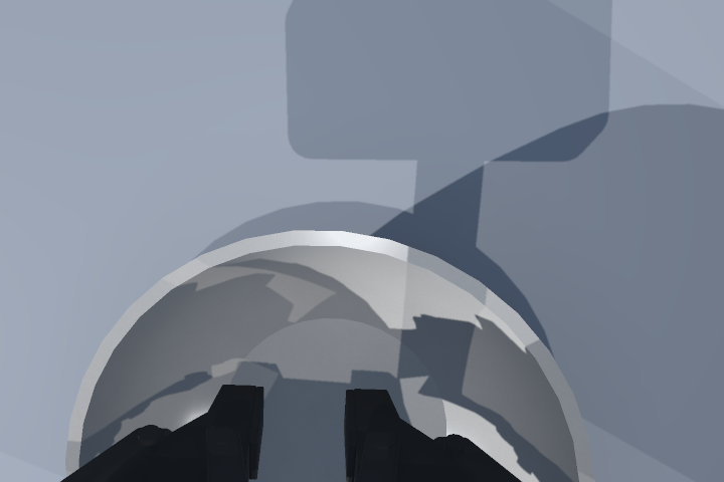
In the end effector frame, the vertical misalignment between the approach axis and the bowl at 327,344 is 0.3 in up.
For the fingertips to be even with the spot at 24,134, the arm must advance 1.7 in.
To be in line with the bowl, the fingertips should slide 0.2 in right.
